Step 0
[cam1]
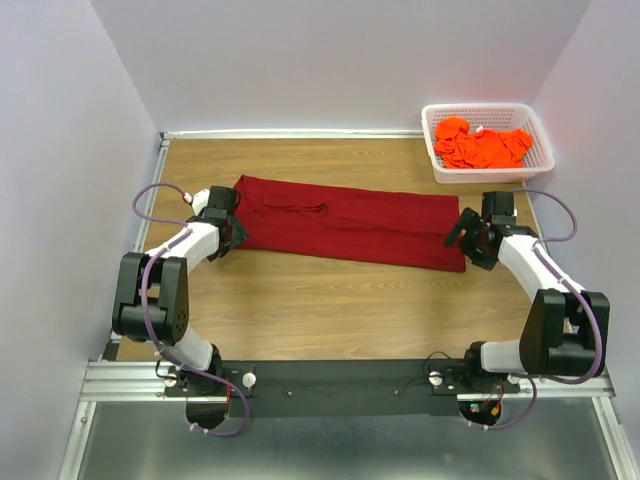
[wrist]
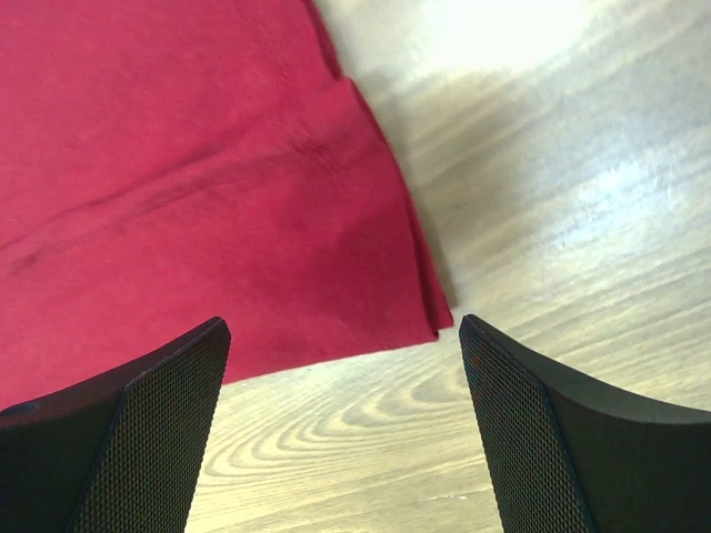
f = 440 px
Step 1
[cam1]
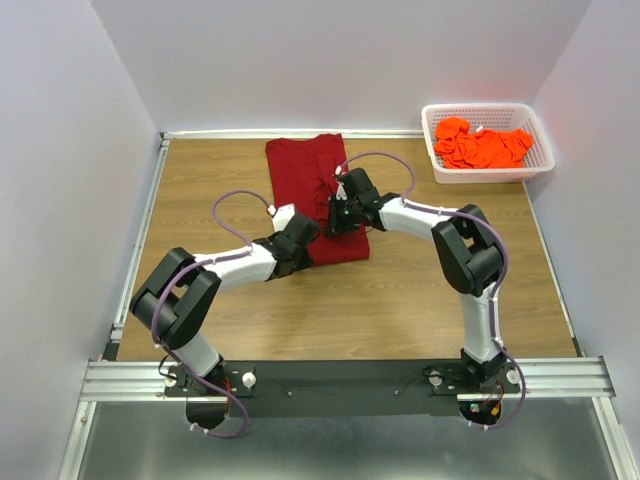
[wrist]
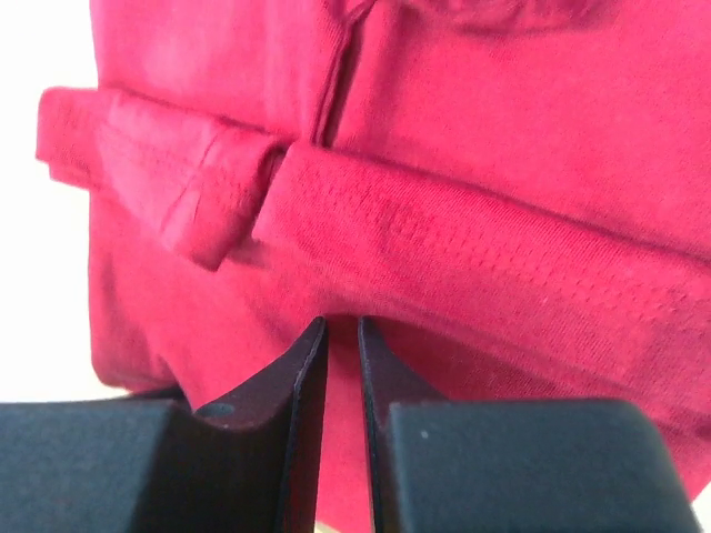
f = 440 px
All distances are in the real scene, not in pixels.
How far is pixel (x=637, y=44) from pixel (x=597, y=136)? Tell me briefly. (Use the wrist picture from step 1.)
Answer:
Roughly 21 millimetres.
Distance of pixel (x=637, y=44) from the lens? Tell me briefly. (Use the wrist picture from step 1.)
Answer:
Somewhere near 102 millimetres.
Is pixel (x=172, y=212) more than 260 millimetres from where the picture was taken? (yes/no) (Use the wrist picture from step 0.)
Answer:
No
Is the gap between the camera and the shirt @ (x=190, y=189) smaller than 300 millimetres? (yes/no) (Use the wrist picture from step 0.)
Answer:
Yes
